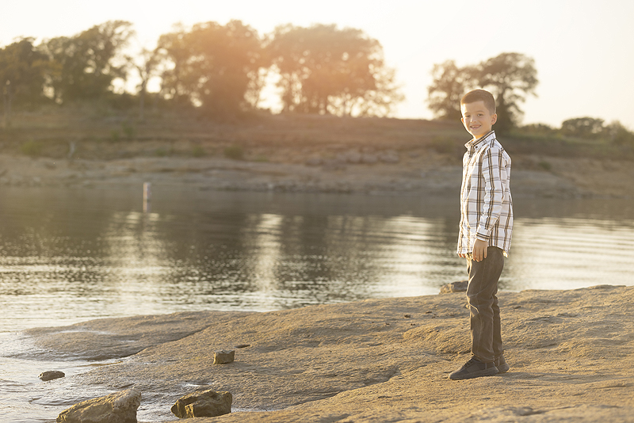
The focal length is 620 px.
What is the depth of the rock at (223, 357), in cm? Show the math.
Edge pixels: (213, 357), (234, 357)
Physical span ≈ 17.9 cm
Span in the image = 234 - 213 = 21 px
Depth = focal length · physical span / span in the image = 620 · 17.9 / 21 = 528.5 cm
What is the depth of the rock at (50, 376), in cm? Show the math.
Edge pixels: (39, 377), (63, 372)
Physical span ≈ 21.3 cm
Span in the image = √((63 - 39)² + (377 - 372)²) = 25 px
Depth = focal length · physical span / span in the image = 620 · 21.3 / 25 = 528.2 cm
